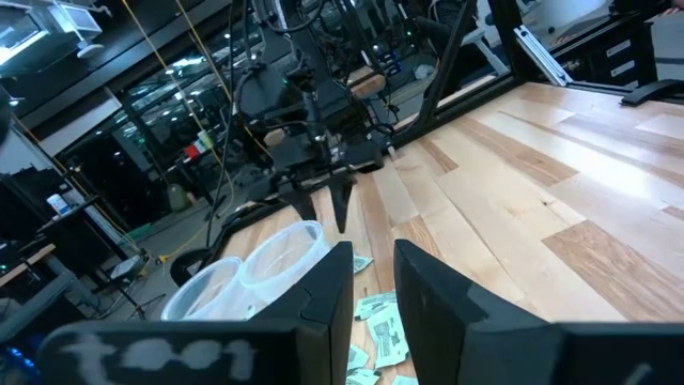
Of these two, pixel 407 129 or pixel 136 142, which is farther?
pixel 136 142

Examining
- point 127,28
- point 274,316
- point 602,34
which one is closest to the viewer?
point 274,316

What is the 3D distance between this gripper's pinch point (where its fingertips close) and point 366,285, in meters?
0.300

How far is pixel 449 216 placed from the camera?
1.423 feet

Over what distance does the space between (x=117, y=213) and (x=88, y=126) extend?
3.439ft

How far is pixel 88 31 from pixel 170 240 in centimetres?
231.1

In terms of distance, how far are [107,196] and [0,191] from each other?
0.975 metres

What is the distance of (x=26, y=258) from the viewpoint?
297.6 centimetres

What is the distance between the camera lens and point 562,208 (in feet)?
1.138

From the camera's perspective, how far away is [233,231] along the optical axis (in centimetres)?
80.5

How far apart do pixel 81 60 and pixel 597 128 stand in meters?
4.809

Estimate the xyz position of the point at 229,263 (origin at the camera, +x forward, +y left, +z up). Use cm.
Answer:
(43.3, 14.4, -8.5)

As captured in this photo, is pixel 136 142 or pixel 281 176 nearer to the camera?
pixel 281 176

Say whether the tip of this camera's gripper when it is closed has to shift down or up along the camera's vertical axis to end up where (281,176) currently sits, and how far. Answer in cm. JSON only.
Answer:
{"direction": "up", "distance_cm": 4.4}

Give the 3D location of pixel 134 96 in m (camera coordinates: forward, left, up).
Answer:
(3.934, 2.414, 1.136)

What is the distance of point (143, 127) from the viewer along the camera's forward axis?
4020mm

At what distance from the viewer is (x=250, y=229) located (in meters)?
0.773

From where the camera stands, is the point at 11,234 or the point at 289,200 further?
the point at 11,234

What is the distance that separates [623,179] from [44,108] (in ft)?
16.631

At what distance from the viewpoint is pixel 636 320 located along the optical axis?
22.8cm

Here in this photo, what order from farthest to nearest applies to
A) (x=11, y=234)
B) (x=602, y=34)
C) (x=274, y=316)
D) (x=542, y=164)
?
1. (x=11, y=234)
2. (x=602, y=34)
3. (x=542, y=164)
4. (x=274, y=316)

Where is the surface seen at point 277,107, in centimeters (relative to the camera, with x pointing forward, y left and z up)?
(40.6, 7.9, 10.4)

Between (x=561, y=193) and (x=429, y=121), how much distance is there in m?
0.400

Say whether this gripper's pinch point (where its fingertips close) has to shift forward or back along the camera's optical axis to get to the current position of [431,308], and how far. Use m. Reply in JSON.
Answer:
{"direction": "back", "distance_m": 0.036}

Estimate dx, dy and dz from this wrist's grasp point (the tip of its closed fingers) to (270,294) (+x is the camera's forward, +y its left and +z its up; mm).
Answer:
(230, 83, -78)

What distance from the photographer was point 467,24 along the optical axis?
2.154 feet

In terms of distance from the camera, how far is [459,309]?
0.210 ft
